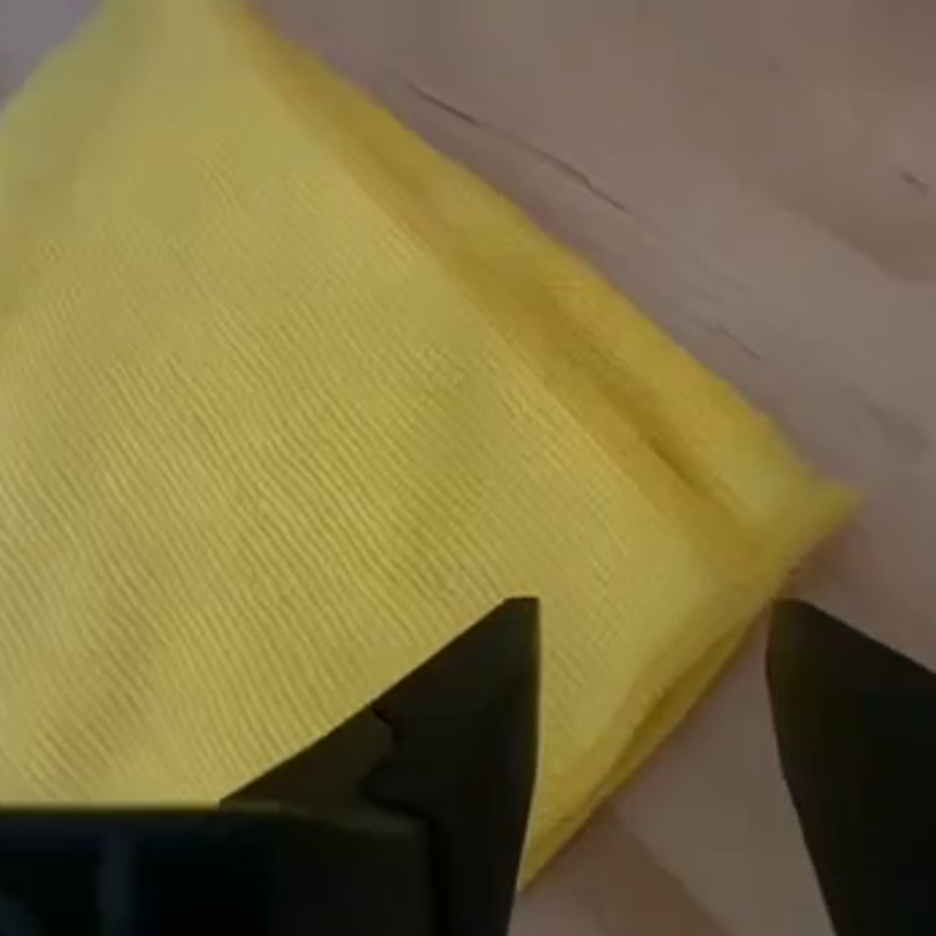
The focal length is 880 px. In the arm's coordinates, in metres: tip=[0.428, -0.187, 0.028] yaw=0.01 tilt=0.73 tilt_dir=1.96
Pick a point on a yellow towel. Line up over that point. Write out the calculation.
Yellow towel: pixel (212, 409)
Where the gripper would land: (715, 672)
Offset right in the image ≈ -0.095 m
Offset up in the image ≈ 0.054 m
Image right, in the arm's axes = (cos(yaw), sin(yaw)) = (cos(0.01), sin(0.01)) = (1.000, 0.010)
Image up, in the arm's axes = (-sin(yaw), cos(yaw)) = (-0.010, 1.000)
Move = offset right × image right + offset up × image up = -0.095 × (1.000, 0.010) + 0.054 × (-0.010, 1.000) = (-0.096, 0.053) m
New position = tip + move = (0.428, -0.187) + (-0.096, 0.053) = (0.332, -0.134) m
Distance to move = √((-0.096)² + 0.053²) = 0.110 m
Lined up before moving (within 0.02 m)? 0.110 ≥ 0.02, so no
